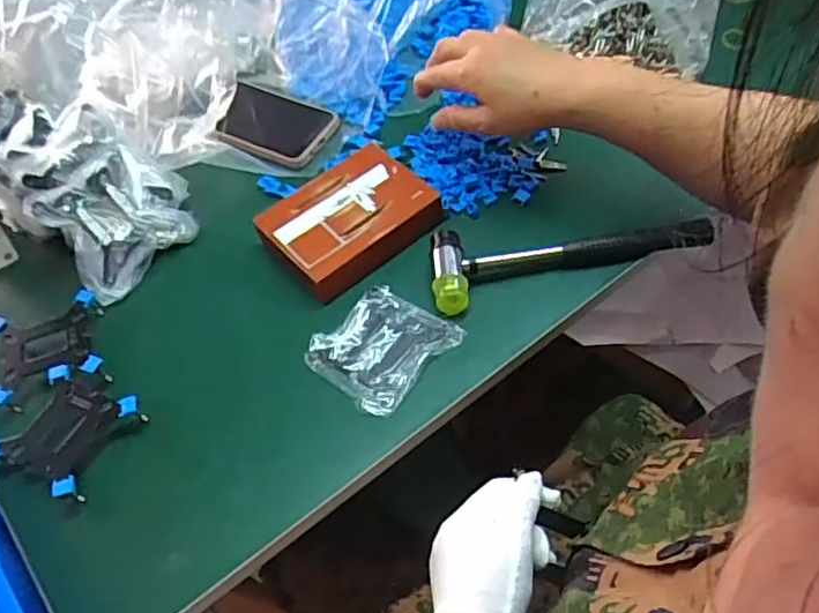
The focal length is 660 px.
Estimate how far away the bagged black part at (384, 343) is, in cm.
53.8
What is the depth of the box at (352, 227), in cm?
58.8
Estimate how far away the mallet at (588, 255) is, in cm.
56.1
